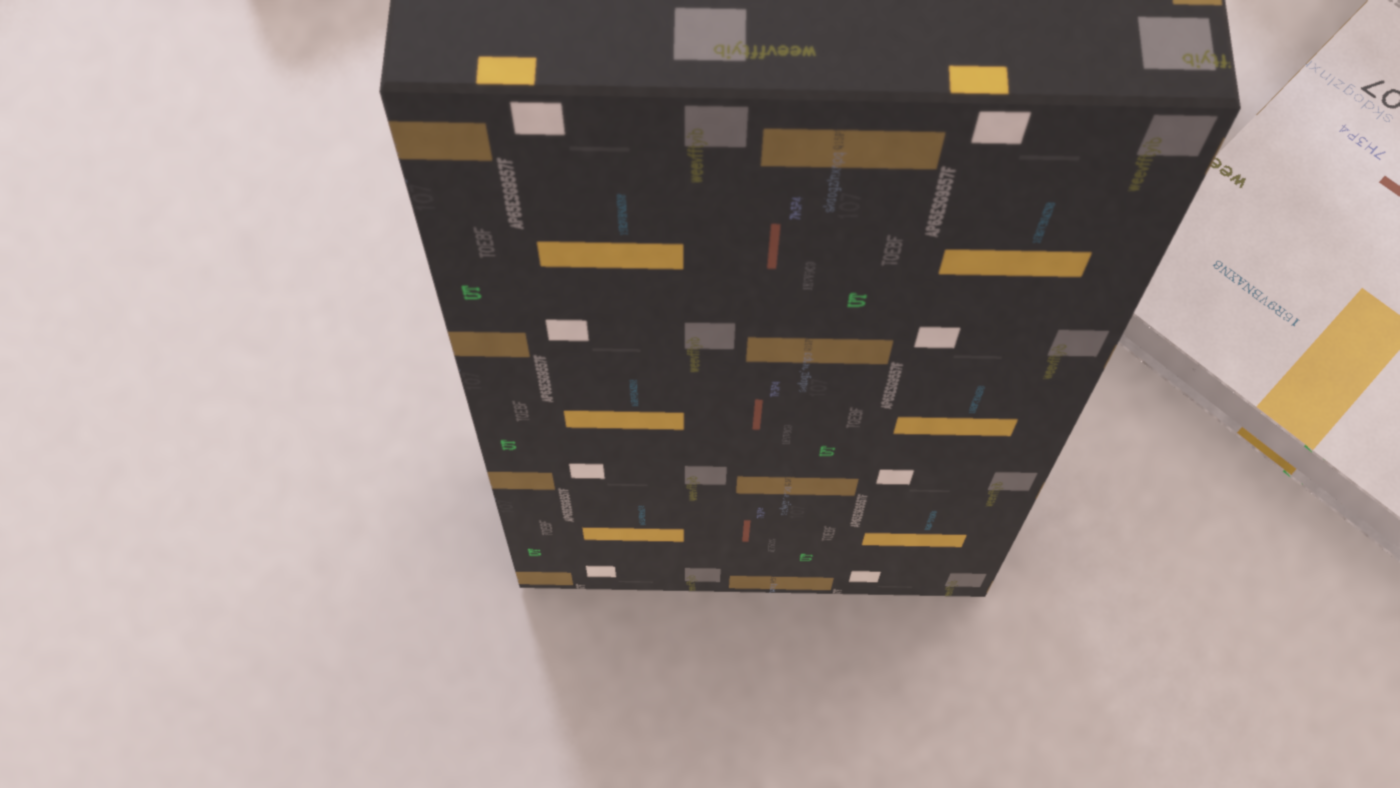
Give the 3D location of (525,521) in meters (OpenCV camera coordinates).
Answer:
(-0.032, 0.023, 0.303)

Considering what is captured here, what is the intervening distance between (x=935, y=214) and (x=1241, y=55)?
0.22m

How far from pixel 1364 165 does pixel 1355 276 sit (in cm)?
2.9

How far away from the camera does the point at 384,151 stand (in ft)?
1.25

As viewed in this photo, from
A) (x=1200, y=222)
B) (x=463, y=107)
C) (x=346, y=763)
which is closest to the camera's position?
(x=463, y=107)

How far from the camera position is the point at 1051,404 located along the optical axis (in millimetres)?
253

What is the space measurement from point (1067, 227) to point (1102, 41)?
28mm

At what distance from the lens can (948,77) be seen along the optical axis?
0.600 ft

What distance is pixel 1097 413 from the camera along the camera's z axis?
0.36 meters

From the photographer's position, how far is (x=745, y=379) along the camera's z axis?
247mm

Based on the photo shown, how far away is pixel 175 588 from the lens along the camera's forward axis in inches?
13.30

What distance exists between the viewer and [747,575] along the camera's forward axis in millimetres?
328

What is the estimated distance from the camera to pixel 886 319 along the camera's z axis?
229 millimetres

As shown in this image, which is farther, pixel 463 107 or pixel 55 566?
pixel 55 566

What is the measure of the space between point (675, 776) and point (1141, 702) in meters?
0.09

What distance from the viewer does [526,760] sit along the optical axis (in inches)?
12.74

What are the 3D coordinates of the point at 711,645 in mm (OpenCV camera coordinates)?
(2, 50, 334)

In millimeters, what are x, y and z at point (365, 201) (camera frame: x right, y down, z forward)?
(-76, -44, 377)

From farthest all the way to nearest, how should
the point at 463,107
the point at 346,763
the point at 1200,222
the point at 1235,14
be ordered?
1. the point at 1235,14
2. the point at 1200,222
3. the point at 346,763
4. the point at 463,107

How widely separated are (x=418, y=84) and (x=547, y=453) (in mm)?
102

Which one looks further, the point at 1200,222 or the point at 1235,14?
the point at 1235,14

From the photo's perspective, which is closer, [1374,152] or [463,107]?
[463,107]

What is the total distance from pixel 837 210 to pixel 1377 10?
0.24 m
